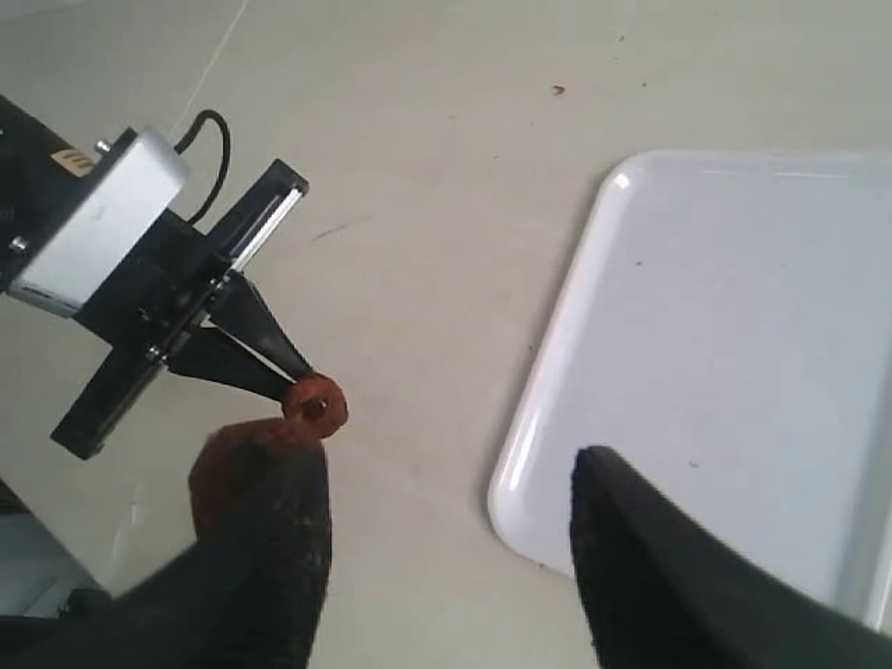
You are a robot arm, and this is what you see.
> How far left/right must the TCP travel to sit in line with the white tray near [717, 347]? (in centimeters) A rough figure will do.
Estimate: 15 cm right.
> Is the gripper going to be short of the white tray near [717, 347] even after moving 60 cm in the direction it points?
No.
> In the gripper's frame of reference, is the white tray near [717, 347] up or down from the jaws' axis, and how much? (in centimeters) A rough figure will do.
Move the gripper 8 cm down.
